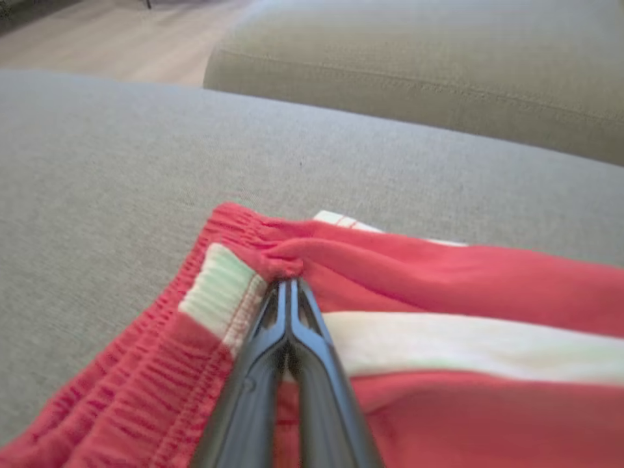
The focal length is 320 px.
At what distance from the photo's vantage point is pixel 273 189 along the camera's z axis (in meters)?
0.161

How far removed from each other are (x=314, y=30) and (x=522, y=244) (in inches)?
15.09

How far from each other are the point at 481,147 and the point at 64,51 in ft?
6.313

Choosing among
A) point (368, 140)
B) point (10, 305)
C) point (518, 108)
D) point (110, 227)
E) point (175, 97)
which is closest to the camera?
point (10, 305)

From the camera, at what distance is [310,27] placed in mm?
416

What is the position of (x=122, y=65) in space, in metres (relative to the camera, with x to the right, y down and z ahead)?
(-0.757, -0.675, 1.264)

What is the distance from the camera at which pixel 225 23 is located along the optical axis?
1.556m

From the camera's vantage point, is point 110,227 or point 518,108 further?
point 518,108

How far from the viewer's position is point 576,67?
1.096 ft

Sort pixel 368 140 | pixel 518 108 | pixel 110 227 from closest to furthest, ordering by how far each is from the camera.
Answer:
pixel 110 227, pixel 368 140, pixel 518 108

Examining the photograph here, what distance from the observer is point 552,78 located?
1.092 ft

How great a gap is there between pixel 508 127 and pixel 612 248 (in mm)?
248

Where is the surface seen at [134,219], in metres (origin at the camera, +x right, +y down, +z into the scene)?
(-0.084, -0.007, 0.146)

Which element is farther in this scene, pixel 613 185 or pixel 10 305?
pixel 613 185

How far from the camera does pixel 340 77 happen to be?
384 mm

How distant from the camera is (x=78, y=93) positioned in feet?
0.864

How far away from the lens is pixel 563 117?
329mm

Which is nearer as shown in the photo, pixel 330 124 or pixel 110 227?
pixel 110 227

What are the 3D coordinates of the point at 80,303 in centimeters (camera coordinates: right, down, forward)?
(-9.0, 2.7, 11.4)

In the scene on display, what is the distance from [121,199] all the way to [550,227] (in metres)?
0.197

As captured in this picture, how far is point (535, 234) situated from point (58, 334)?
0.191 metres

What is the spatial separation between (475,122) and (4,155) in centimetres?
40.4

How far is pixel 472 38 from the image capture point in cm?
36.4
